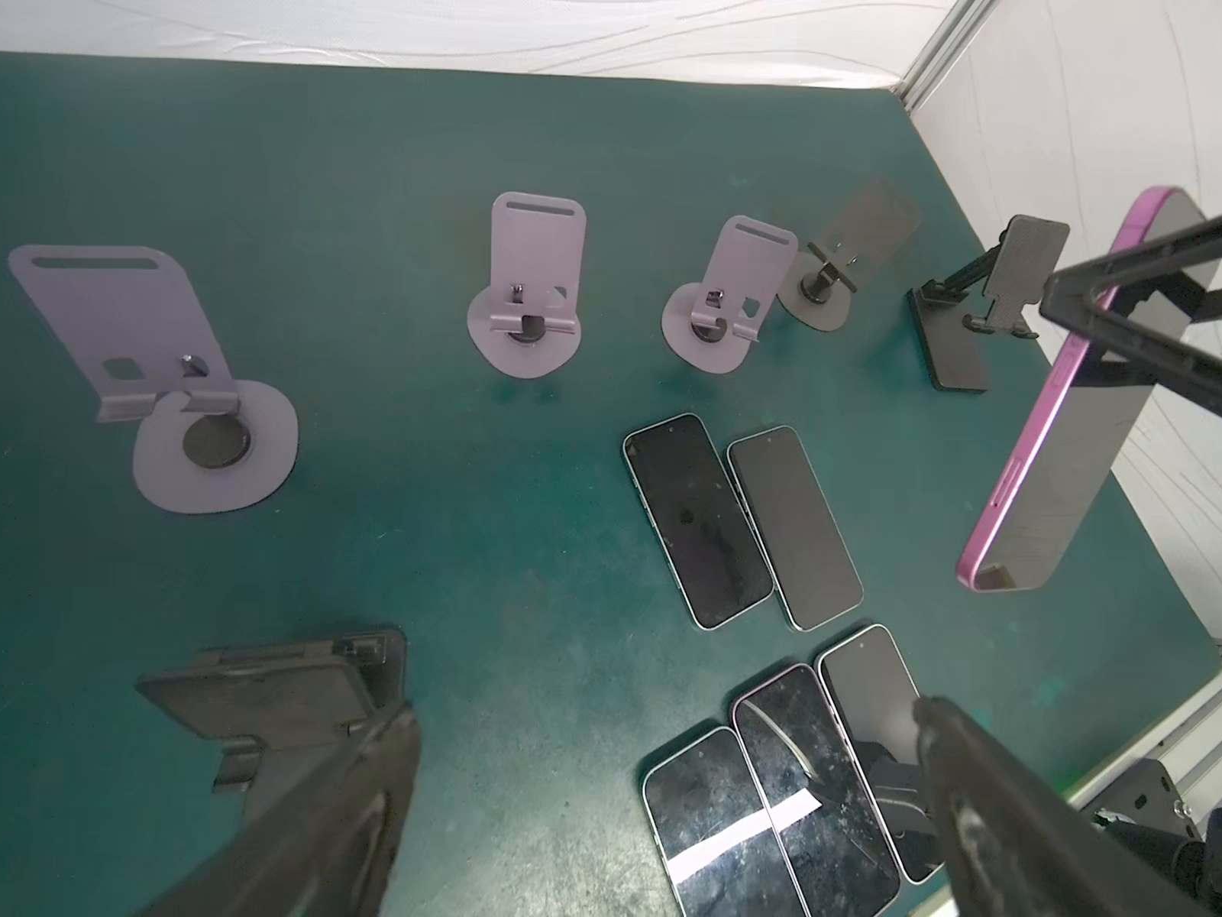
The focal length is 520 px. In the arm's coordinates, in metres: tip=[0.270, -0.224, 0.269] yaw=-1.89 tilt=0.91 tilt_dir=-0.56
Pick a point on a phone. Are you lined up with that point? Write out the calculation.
Phone: pixel (778, 488)
Going straight down, the gripper lands at: (539, 695)
Offset right in the picture ~ 0.179 m
Offset up in the picture ~ 0.141 m
Picture right, in the arm's axes = (cos(yaw), sin(yaw)) = (cos(-1.89), sin(-1.89)) = (-0.314, -0.949)
Picture up, in the arm's axes = (-sin(yaw), cos(yaw)) = (0.949, -0.314)
Move = offset right * picture right + offset up * picture up = 0.179 * (-0.314, -0.949) + 0.141 * (0.949, -0.314) = (0.078, -0.214) m
Goal = tip + move = (0.270, -0.224) + (0.078, -0.214) = (0.348, -0.438) m
Distance to move = sqrt(0.078**2 + (-0.214)**2) = 0.228 m
Lined up (within 0.02 m)? 0.228 >= 0.02, so no
